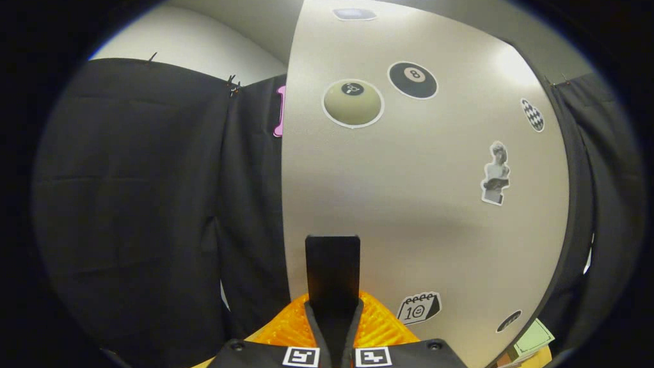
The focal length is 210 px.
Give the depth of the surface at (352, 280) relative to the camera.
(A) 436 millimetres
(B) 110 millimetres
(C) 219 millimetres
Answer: (B) 110 millimetres
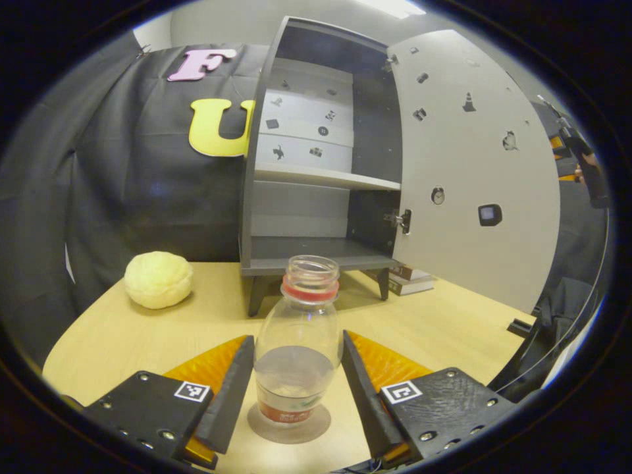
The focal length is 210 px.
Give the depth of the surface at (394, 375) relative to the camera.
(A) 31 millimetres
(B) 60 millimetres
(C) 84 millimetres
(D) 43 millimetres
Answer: (C) 84 millimetres
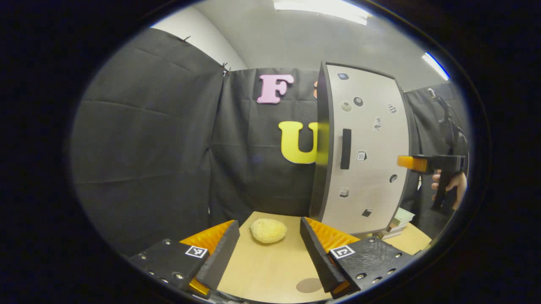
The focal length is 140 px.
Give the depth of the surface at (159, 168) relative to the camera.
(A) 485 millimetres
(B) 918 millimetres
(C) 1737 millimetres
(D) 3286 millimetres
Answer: (A) 485 millimetres
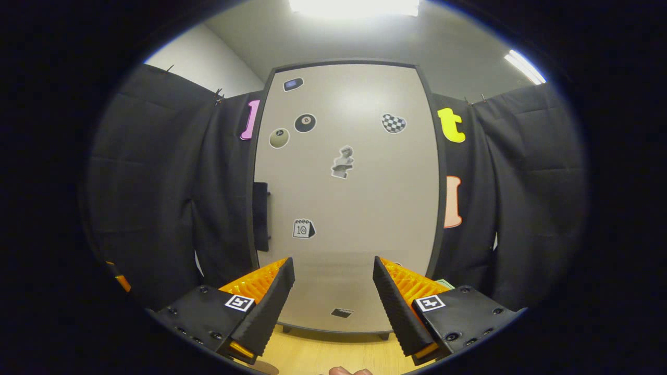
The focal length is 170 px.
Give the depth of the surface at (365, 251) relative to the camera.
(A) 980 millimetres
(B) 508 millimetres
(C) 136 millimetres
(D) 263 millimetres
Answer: (D) 263 millimetres
